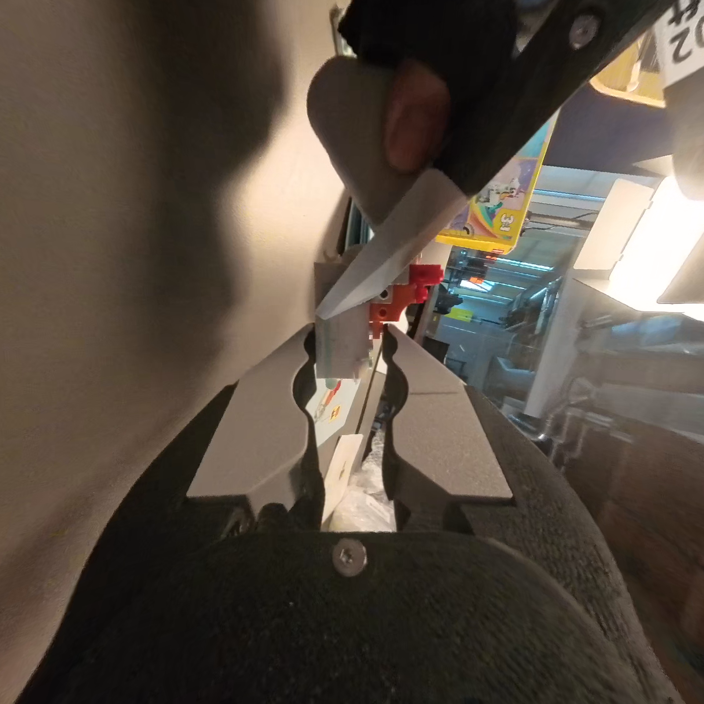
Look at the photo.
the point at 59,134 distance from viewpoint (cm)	6.3
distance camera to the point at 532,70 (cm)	6.9
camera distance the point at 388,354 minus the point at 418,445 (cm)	4.9
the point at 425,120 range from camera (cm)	8.3
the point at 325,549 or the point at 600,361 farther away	point at 600,361
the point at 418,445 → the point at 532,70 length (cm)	9.3
